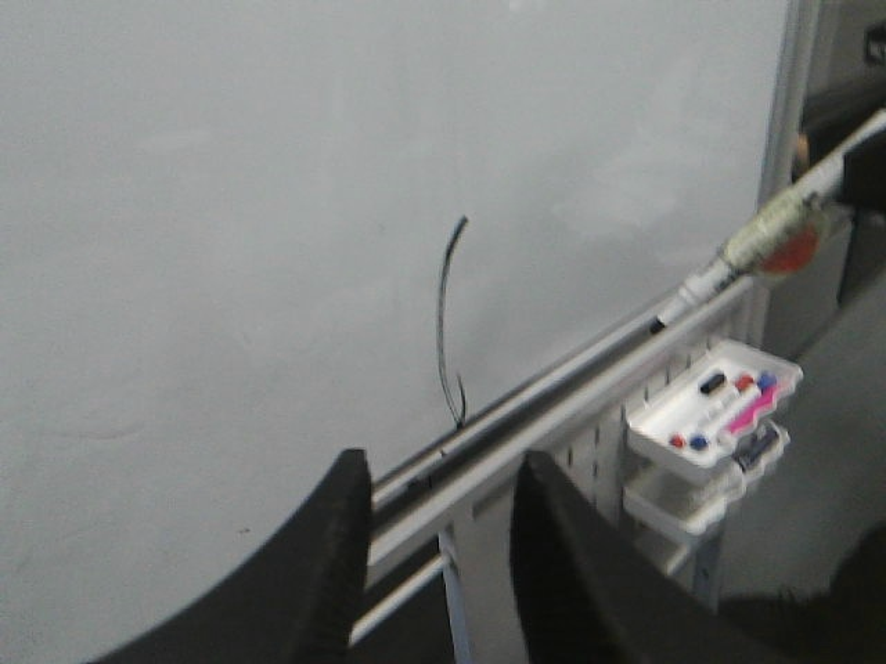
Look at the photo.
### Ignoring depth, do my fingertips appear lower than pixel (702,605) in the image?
No.

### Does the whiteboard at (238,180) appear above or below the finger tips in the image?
In the image, the whiteboard at (238,180) is above the finger tips.

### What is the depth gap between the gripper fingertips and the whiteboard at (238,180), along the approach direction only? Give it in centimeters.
I'd say 20.0 cm.

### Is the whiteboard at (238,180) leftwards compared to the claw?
yes

